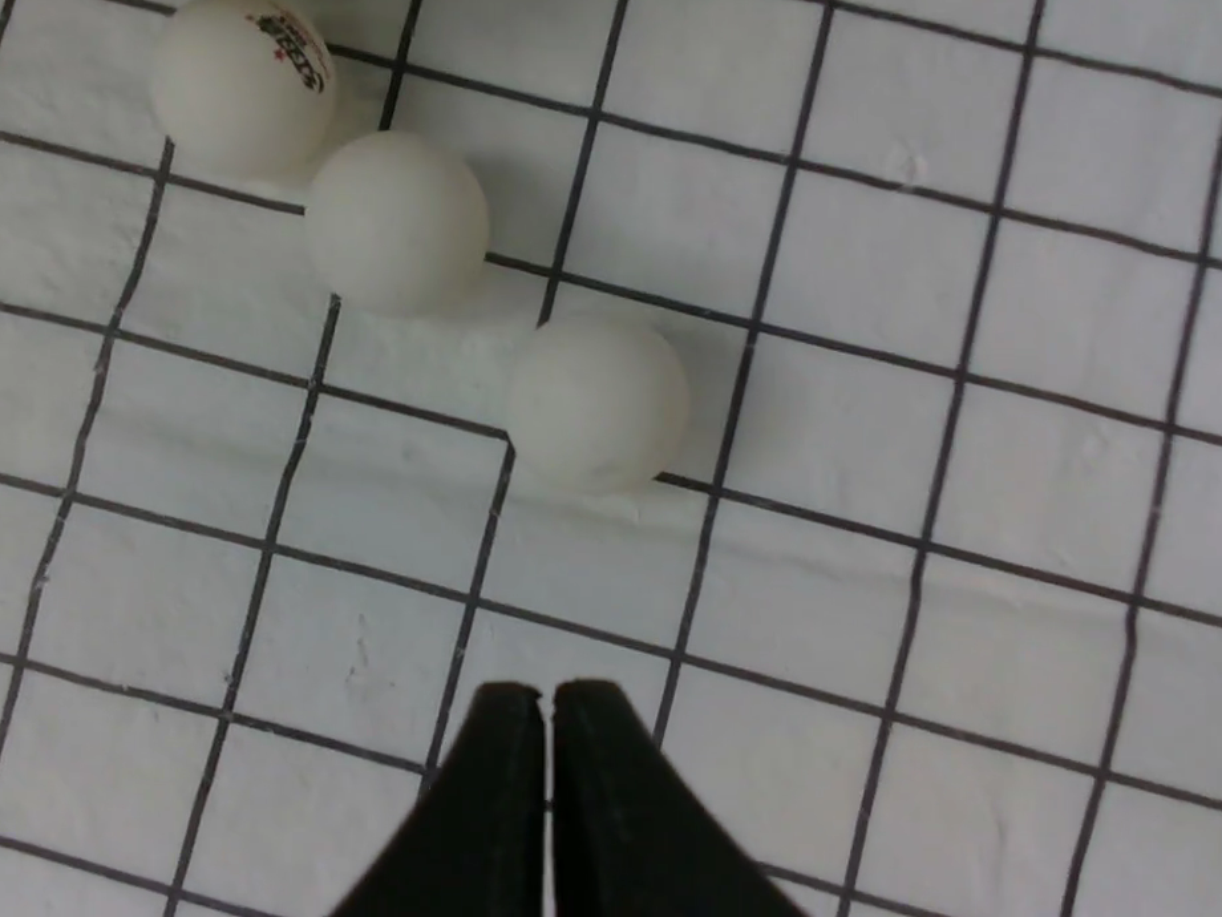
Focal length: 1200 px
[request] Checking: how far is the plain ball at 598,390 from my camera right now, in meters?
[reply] About 0.256m
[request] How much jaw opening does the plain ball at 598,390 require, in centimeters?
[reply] About 3.9cm
